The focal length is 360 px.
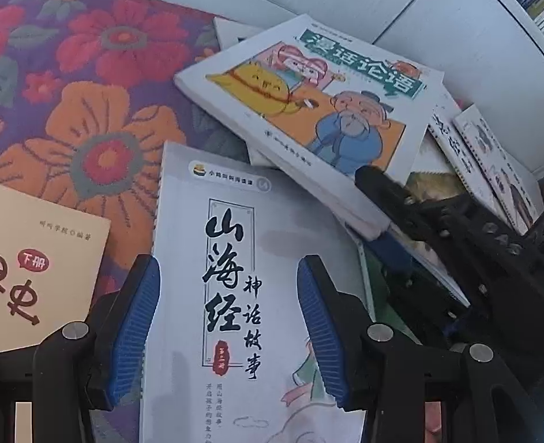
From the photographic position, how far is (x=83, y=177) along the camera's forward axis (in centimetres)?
17.1

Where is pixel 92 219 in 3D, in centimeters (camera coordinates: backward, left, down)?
(-16.0, 8.8, 0.1)

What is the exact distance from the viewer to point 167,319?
0.553 ft

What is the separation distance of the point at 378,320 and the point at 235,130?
0.159 meters

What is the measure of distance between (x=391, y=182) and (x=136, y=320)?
14.7cm

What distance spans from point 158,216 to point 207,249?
3.2cm

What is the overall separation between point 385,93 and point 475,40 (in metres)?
0.224

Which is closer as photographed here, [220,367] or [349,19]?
[220,367]

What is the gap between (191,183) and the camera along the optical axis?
200 millimetres

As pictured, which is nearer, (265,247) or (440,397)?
(440,397)

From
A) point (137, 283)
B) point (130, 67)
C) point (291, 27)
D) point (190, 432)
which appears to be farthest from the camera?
point (291, 27)

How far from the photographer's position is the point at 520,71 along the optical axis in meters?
0.385

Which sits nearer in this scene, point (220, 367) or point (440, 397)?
point (440, 397)

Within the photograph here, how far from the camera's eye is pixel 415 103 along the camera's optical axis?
0.891ft

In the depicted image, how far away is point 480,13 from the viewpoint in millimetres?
321

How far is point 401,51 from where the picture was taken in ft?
1.295

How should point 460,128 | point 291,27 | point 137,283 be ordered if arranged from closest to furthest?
1. point 137,283
2. point 291,27
3. point 460,128

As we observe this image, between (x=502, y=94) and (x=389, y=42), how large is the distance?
0.212 m

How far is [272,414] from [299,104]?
0.651 feet

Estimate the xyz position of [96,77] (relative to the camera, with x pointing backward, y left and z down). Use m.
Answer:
(-0.191, 0.111, -0.090)

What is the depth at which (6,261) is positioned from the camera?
133 mm

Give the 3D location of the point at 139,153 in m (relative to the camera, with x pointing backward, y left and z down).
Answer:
(-0.191, 0.076, -0.038)

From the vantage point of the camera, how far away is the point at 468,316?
0.164 meters
